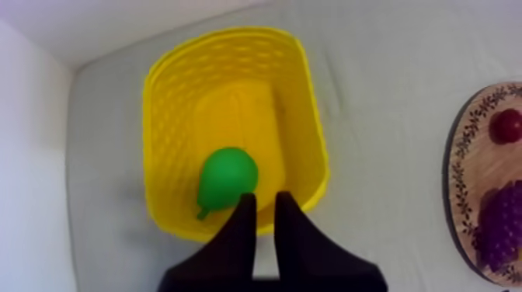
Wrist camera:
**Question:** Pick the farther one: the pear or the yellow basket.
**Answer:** Of the two, the pear and the yellow basket, the farther is the pear.

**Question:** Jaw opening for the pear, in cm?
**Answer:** The span of the pear from edge to edge is 7.2 cm.

